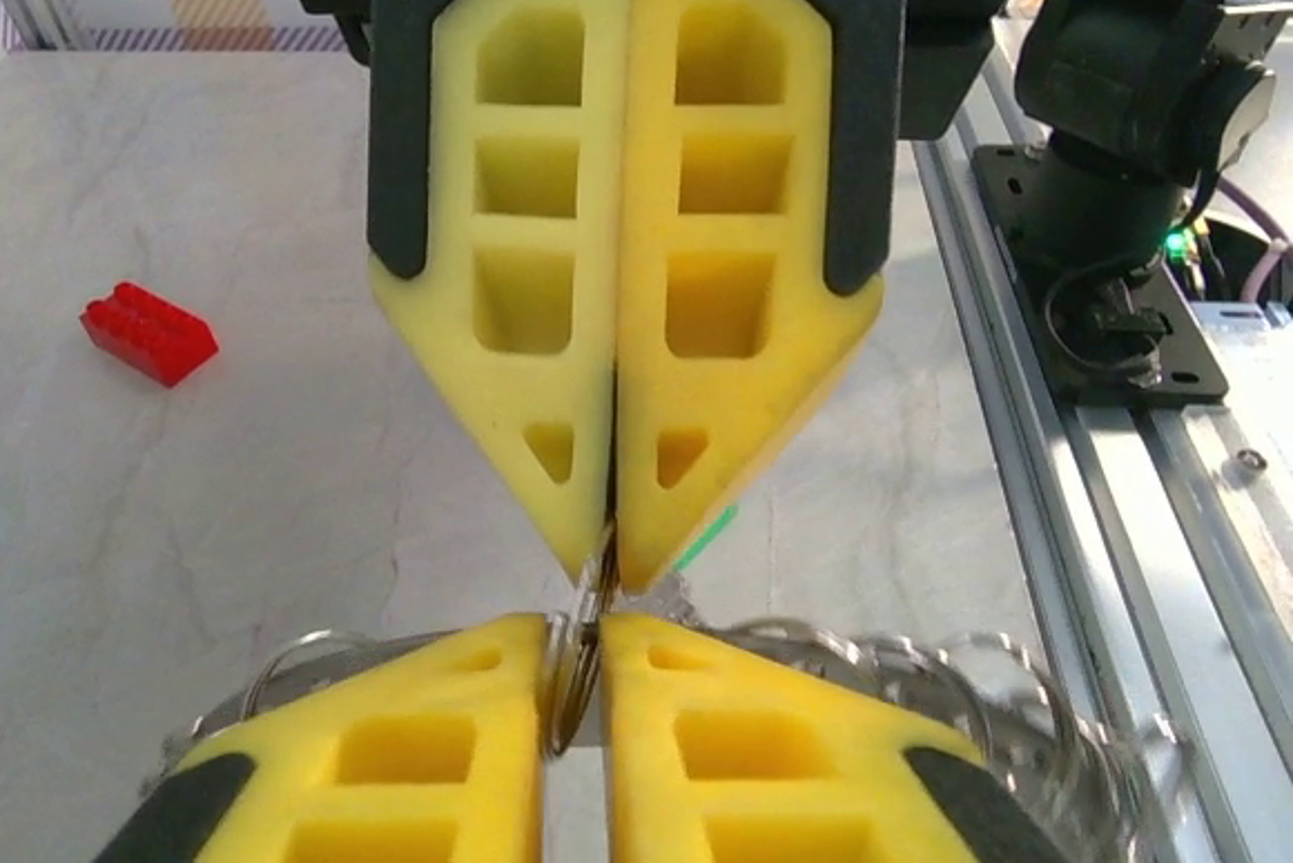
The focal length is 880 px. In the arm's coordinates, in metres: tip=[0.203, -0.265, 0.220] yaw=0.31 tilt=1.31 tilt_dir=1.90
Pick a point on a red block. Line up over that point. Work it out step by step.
Red block: at (157, 337)
Spot straight below the gripper: (574, 662)
Offset right in the picture ≈ -0.211 m
Offset up in the picture ≈ 0.267 m
Picture right, in the arm's axes = (cos(yaw), sin(yaw)) = (cos(0.31), sin(0.31)) = (0.952, 0.305)
Picture up, in the arm's axes = (-sin(yaw), cos(yaw)) = (-0.305, 0.952)
Move = offset right × picture right + offset up × picture up = -0.211 × (0.952, 0.305) + 0.267 × (-0.305, 0.952) = (-0.282, 0.190) m
Goal = tip + move = (0.203, -0.265) + (-0.282, 0.190) = (-0.079, -0.075) m
Distance to move = √((-0.282)² + 0.190²) = 0.340 m
Lined up to begin with (within 0.02 m)? 0.340 ≥ 0.02, so no
